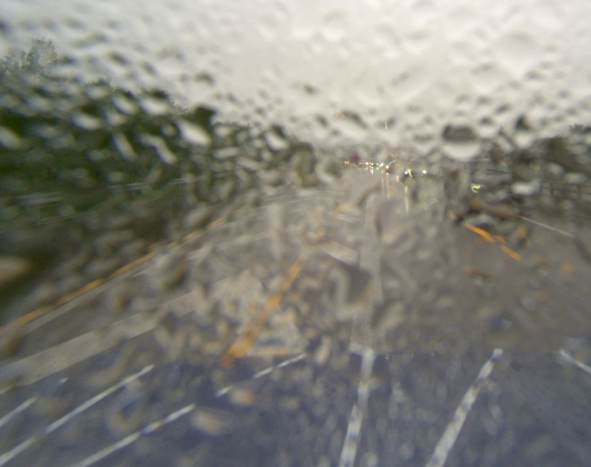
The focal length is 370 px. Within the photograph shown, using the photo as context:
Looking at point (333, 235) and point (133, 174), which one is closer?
point (333, 235)

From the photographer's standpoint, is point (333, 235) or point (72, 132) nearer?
point (333, 235)

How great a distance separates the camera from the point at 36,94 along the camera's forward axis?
1838 centimetres

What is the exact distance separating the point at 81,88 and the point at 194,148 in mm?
14830

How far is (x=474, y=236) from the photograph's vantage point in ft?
25.4

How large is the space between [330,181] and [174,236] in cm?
2121

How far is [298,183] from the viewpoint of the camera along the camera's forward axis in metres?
30.3

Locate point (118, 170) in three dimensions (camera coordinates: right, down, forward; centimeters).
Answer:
(-1031, -399, 2502)

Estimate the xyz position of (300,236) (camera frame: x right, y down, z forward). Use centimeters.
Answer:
(20, 5, 883)

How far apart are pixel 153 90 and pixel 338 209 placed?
30.3 meters

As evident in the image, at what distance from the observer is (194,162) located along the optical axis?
39826mm

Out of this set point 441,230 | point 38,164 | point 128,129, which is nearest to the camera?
point 441,230

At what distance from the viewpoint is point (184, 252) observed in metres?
8.01

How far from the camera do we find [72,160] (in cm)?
2101

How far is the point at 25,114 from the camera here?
61.1 ft

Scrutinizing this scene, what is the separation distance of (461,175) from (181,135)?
26.9 metres

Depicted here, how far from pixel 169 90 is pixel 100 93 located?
36.5 ft

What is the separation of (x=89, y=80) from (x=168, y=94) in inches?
394

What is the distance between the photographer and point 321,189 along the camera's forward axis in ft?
77.2

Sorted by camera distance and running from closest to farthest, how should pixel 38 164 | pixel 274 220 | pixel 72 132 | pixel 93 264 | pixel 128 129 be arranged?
1. pixel 93 264
2. pixel 274 220
3. pixel 38 164
4. pixel 72 132
5. pixel 128 129

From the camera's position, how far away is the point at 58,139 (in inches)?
752

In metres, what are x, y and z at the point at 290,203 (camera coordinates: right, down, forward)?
(-0.06, -1.24, 15.82)
